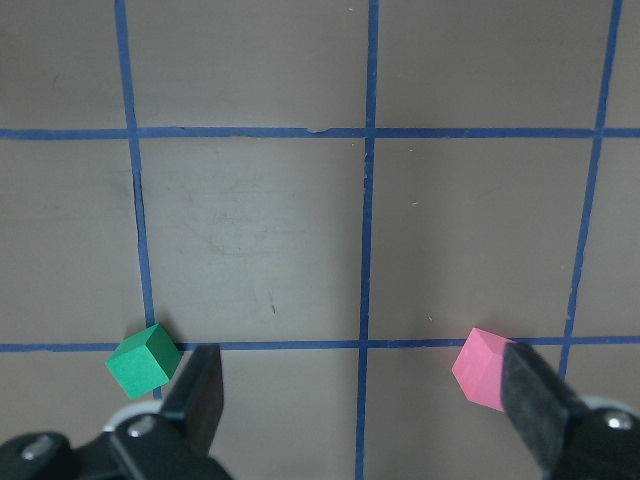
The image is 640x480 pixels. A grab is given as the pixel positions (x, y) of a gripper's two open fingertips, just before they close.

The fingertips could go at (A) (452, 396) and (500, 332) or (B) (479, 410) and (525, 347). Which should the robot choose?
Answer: A

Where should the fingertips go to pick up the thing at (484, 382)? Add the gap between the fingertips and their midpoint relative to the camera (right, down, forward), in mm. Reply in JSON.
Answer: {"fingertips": [[449, 358], [506, 371]], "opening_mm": 67, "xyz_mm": [164, 138, 510]}

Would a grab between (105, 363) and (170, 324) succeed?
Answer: Yes

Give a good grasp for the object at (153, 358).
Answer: [[132, 326], [171, 380]]

